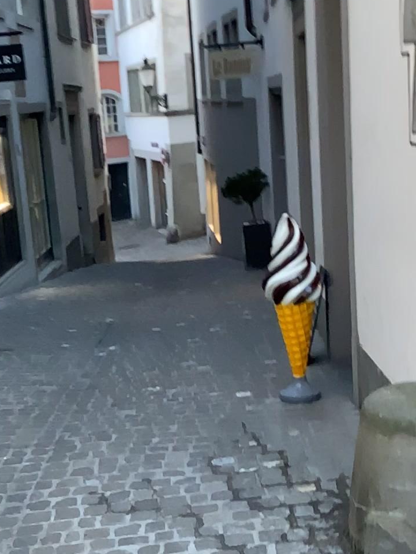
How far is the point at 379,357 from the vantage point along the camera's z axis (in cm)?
375

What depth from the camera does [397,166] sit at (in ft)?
10.5

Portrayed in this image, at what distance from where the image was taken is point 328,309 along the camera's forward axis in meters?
4.84

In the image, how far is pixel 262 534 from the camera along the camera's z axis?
9.73 ft

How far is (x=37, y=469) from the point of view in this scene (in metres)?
3.78

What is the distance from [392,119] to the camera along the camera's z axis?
3.25 meters
